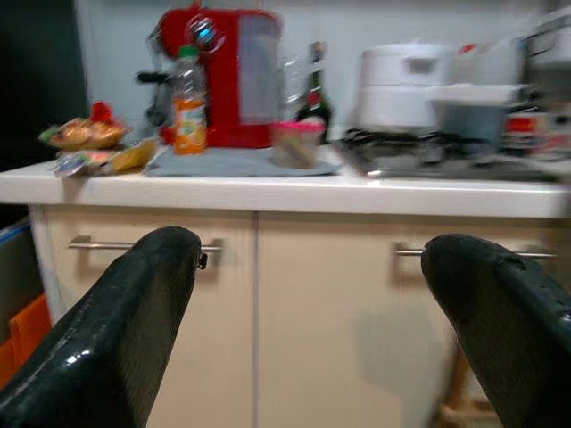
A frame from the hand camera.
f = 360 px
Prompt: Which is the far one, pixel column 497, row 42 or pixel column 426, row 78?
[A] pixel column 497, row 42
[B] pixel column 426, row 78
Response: [A] pixel column 497, row 42

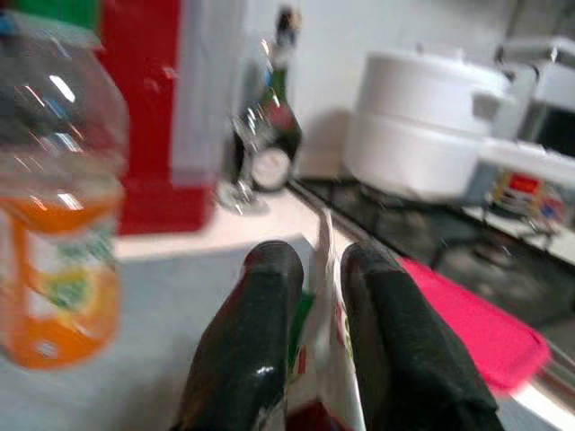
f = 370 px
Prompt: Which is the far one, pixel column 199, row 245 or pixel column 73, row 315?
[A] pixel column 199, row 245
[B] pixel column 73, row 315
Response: [A] pixel column 199, row 245

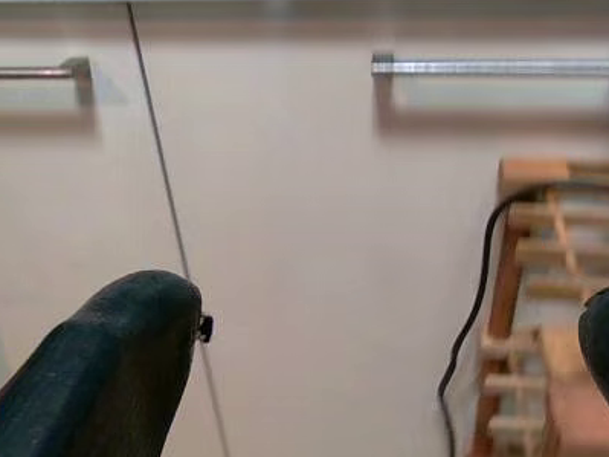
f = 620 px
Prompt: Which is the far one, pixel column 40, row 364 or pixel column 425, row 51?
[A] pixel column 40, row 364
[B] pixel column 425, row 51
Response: [B] pixel column 425, row 51

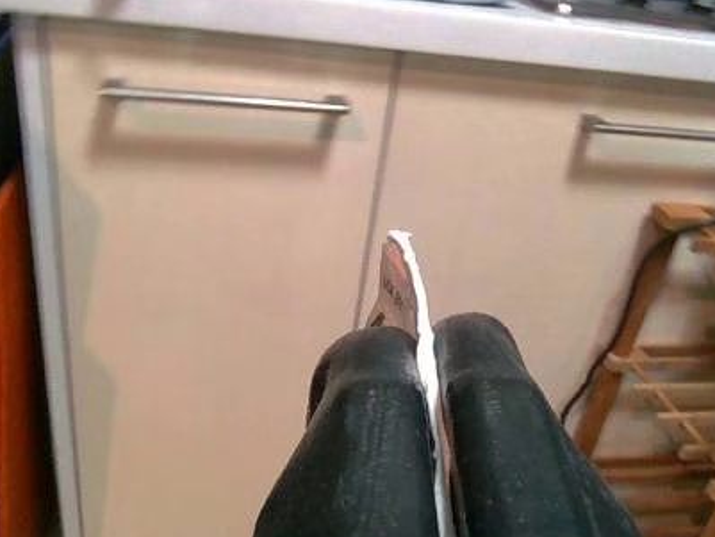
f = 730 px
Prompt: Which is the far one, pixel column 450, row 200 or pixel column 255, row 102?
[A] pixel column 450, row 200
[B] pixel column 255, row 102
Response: [A] pixel column 450, row 200

